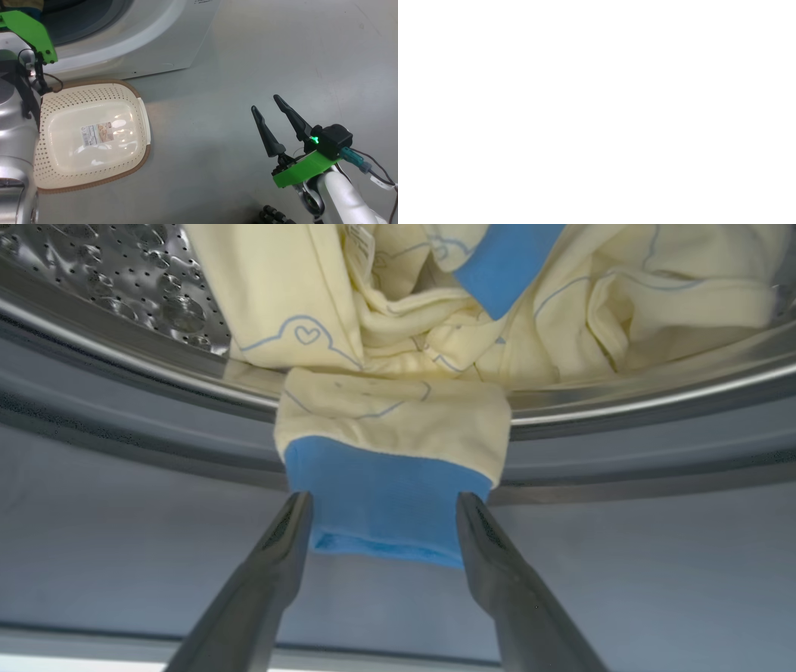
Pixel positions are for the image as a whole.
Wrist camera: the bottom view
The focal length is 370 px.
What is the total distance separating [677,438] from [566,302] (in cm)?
8.5

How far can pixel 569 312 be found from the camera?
0.574 feet

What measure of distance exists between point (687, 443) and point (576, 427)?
0.04 meters

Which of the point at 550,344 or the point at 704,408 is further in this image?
the point at 550,344

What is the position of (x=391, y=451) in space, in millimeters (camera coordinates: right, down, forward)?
(-2, 1, 132)

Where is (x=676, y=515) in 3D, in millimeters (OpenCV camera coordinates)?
(88, 21, 117)

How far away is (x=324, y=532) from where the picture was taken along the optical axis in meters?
0.13

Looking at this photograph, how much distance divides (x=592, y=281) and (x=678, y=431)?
0.279 feet

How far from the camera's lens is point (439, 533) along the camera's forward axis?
12.4 centimetres

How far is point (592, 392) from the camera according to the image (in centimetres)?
15.5

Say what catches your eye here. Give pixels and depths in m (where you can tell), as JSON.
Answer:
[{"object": "blue cuff", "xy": [388, 480], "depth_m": 0.130}, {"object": "clothes", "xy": [433, 321]}, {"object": "grey seal", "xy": [54, 486]}]

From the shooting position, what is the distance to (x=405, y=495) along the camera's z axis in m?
0.13

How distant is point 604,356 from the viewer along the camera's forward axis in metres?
0.17

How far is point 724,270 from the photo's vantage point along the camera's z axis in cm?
13.8

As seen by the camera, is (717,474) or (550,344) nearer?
(717,474)

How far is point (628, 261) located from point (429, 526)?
147 mm

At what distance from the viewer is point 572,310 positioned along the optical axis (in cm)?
17.4

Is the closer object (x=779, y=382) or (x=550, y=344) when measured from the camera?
(x=779, y=382)
